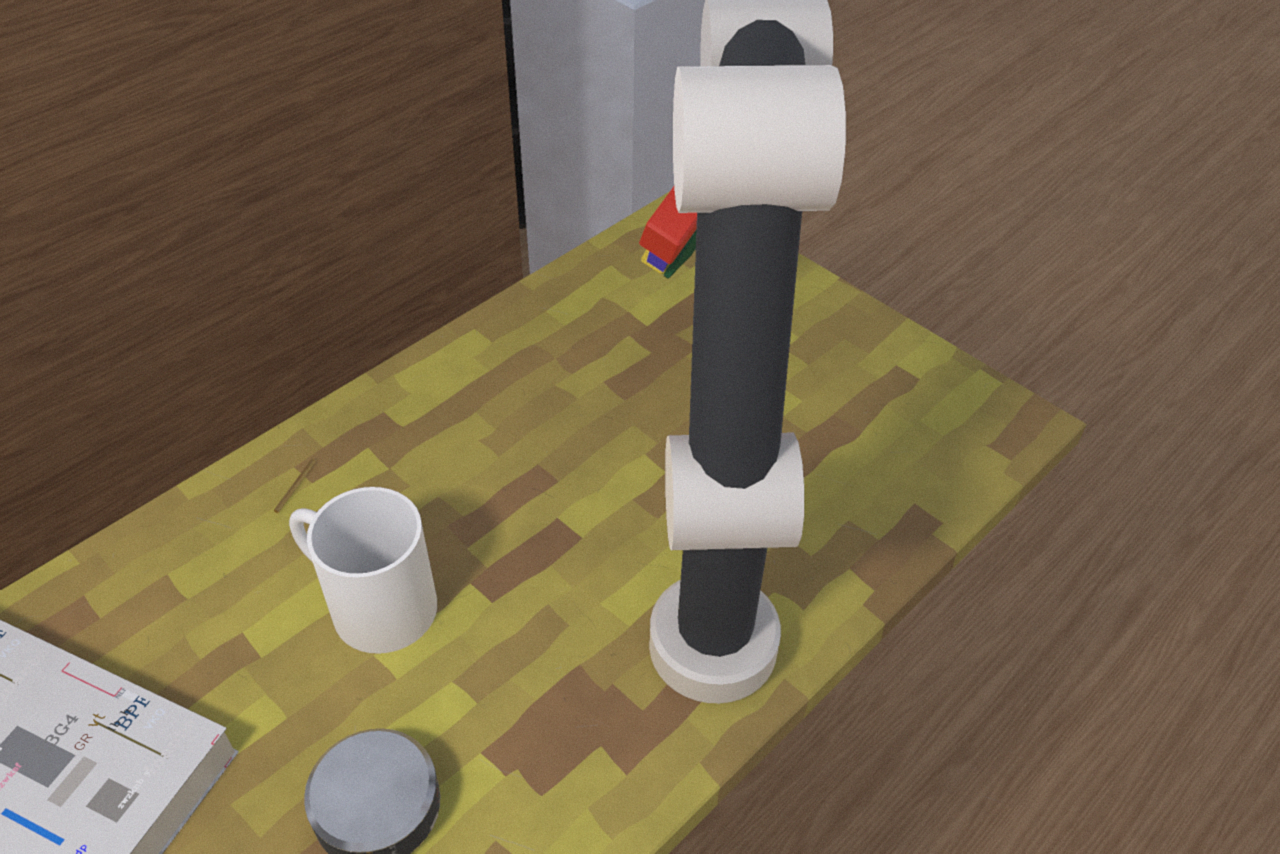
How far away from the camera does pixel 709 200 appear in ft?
1.885

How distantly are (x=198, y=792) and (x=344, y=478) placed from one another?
0.939 ft

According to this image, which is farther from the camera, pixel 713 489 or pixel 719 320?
pixel 713 489

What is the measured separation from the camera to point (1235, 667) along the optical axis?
1.790 meters

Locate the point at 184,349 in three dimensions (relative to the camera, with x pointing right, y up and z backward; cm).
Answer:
(-51.1, 8.7, -127.9)

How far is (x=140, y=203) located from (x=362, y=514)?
50.6cm

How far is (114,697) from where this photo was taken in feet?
2.575

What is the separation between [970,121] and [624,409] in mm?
2113

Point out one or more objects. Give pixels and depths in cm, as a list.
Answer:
- mug [366, 546]: 87.6 cm

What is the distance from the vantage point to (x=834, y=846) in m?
1.587

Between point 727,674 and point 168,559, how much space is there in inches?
17.84

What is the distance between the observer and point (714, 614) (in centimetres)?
77.5

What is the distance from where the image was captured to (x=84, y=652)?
0.848 m

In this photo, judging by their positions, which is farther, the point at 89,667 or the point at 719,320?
the point at 89,667

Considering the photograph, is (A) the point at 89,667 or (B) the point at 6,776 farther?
(A) the point at 89,667

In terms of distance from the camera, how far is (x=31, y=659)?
804 millimetres

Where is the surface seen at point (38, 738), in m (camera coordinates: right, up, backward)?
(-0.403, -0.209, -0.763)

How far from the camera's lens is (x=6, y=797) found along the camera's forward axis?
0.736 meters
